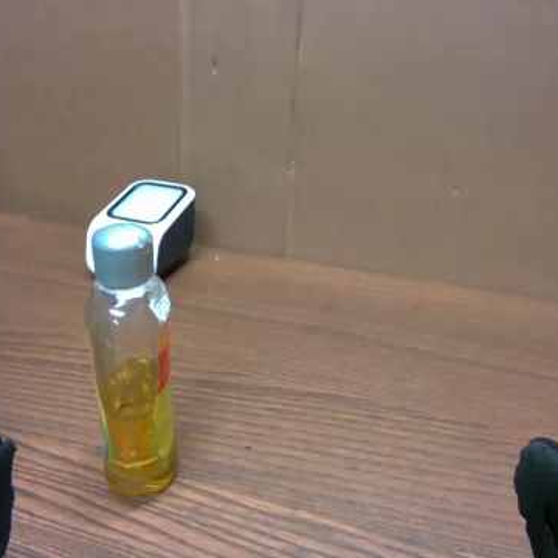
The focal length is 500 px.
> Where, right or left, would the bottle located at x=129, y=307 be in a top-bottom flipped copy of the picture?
Left.
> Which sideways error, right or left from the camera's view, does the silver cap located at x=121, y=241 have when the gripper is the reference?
Left.
